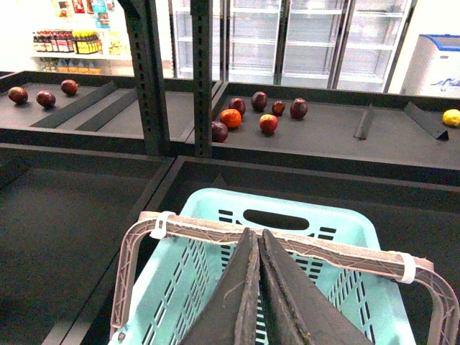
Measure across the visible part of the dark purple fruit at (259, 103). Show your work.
Physical size ≈ 10.0 cm
Endpoints: (259, 91), (259, 111)
Apparent size = 111 - 91 = 20 px
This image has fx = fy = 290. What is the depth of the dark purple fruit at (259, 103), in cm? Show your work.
Distance = focal length · physical size / apparent size = 290 · 10.0 / 20 = 145.0 cm
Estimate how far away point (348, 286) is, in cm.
41.0
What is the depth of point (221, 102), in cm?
139.1
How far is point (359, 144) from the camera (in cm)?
110.5
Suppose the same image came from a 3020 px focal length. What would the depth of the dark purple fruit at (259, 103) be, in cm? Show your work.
Distance = focal length · physical size / apparent size = 3020 · 10.0 / 20 = 1510.0 cm
